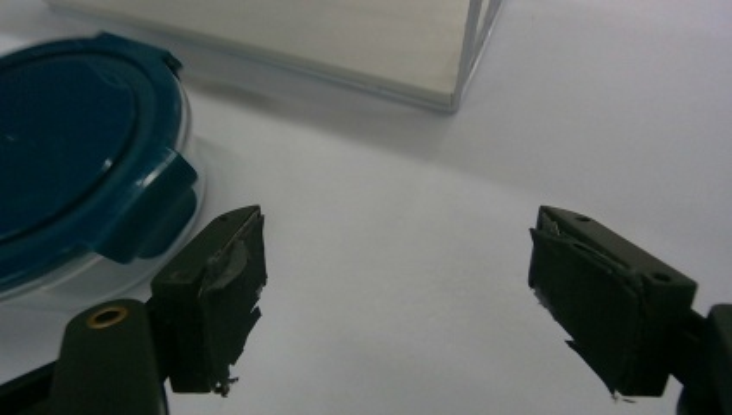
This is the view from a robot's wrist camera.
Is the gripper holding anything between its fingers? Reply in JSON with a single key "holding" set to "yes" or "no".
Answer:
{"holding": "no"}
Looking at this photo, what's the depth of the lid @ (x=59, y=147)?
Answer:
0.161 metres.
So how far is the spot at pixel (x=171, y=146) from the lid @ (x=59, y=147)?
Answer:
0.049 metres.
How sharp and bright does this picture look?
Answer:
Slightly soft and rather dim
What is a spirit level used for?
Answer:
It is used to check whether a surface is perfectly horizontal or vertical.
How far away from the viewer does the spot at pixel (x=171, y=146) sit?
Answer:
0.161 metres.
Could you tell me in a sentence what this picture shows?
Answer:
Two worn black gripper fingers reach over a white surface, with a teal-lidded clear container on the left and part of a pale, clear-edged box-like object at the top.
